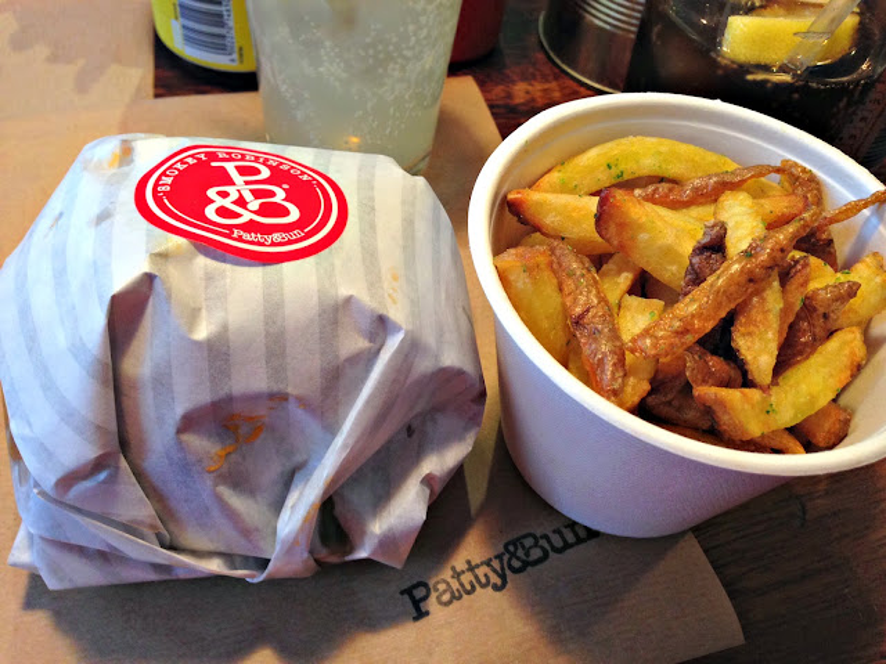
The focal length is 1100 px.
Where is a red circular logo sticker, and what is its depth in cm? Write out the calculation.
Position in the image: (244, 204)
Edges: (136, 187), (346, 220)
Apparent size = √((346 - 136)² + (220 - 187)²) = 213 px
Physical size ≈ 5.4 cm
Depth = focal length × physical size / apparent size = 1100 × 5.4 / 213 = 27.9 cm
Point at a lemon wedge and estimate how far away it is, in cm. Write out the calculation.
Position in the image: (778, 38)
Edges: (723, 40), (854, 36)
Apparent size = √((854 - 723)² + (40 - 36)²) = 131 px
Physical size ≈ 4.2 cm
Depth = focal length × physical size / apparent size = 1100 × 4.2 / 131 = 35.3 cm
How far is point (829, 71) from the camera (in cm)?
35.4
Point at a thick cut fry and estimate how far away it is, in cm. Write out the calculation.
Position in the image: (631, 165)
Edges: (532, 187), (734, 162)
Apparent size = √((734 - 532)² + (187 - 162)²) = 204 px
Physical size ≈ 5.8 cm
Depth = focal length × physical size / apparent size = 1100 × 5.8 / 204 = 31.3 cm
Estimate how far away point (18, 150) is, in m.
0.404
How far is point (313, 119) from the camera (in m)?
0.382
